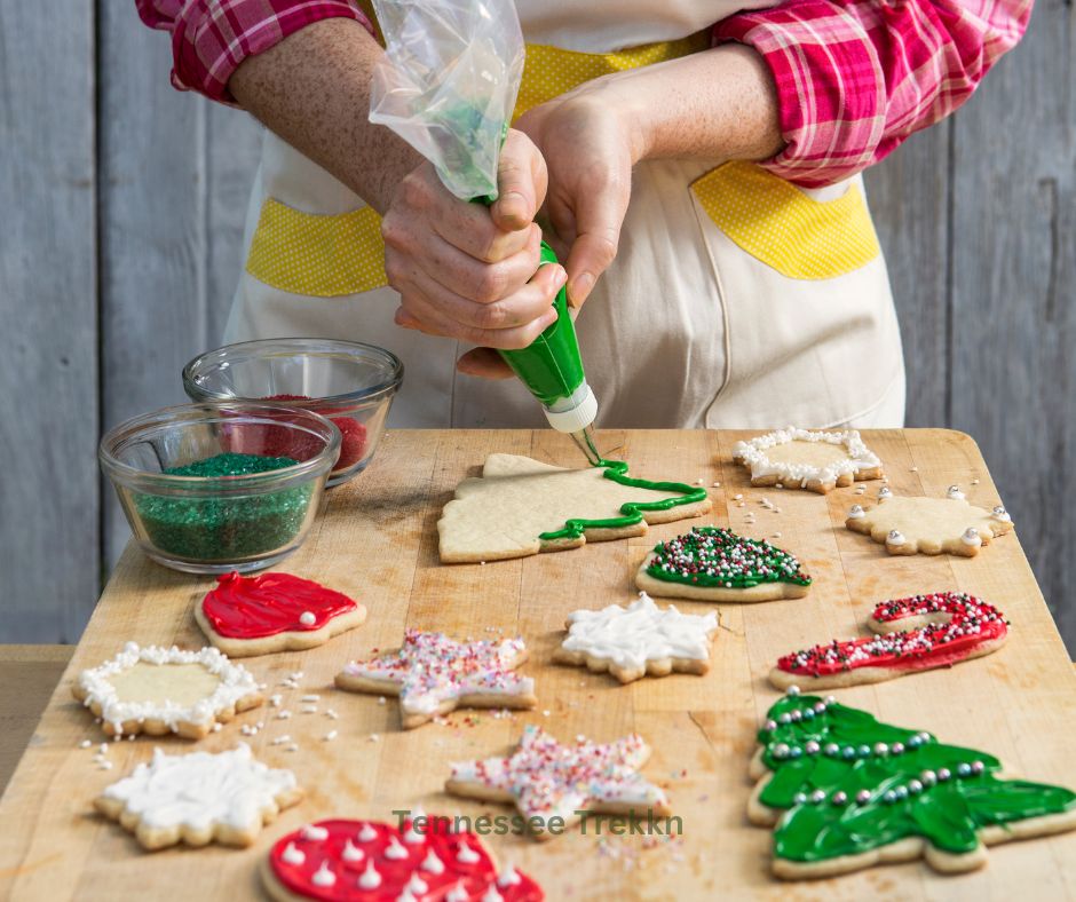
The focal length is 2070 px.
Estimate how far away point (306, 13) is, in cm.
99.0
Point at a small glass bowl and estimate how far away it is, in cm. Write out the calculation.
Location: (219, 500)
Edge pixels: (116, 489), (326, 475)
Size in pixels = sqrt((326 - 116)^2 + (489 - 475)^2) = 210 px
Real size ≈ 9.0 cm
Distance from the camera = focal length * real size / size in pixels = 2070 * 9.0 / 210 = 88.7 cm
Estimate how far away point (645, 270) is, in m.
1.045
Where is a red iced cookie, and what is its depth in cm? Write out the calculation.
Location: (273, 614)
Edge pixels: (195, 616), (364, 611)
Size in pixels = sqrt((364 - 195)^2 + (616 - 611)^2) = 169 px
Real size ≈ 6.8 cm
Distance from the camera = focal length * real size / size in pixels = 2070 * 6.8 / 169 = 83.3 cm
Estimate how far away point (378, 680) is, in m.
0.793
